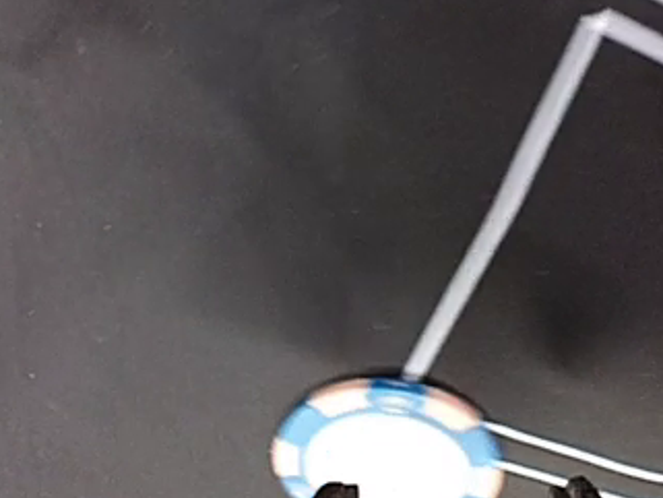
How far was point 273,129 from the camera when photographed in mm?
100

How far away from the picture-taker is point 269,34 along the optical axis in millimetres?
94

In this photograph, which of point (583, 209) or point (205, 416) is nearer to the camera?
point (583, 209)

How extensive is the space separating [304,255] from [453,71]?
0.119 feet

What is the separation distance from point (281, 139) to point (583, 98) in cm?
4.3

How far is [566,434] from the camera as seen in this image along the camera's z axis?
118mm

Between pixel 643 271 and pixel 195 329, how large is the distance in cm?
7.4

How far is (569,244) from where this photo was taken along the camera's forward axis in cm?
10.2

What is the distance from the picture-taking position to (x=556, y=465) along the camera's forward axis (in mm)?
122

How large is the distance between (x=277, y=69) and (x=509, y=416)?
7.0 centimetres

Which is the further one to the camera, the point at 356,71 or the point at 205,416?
the point at 205,416

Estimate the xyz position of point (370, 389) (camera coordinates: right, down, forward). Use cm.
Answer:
(0.6, 2.4, 11.8)

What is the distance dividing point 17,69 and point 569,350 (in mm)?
99

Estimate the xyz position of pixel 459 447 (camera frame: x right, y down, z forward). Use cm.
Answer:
(2.2, 3.6, 12.1)

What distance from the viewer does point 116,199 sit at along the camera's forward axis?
4.30 inches

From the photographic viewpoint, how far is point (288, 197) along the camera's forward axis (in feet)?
0.34

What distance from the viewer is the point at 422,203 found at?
10.2cm

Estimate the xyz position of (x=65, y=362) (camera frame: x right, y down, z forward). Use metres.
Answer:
(-0.050, 0.022, 0.127)

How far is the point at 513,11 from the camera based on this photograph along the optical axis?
0.09 m

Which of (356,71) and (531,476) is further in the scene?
(531,476)
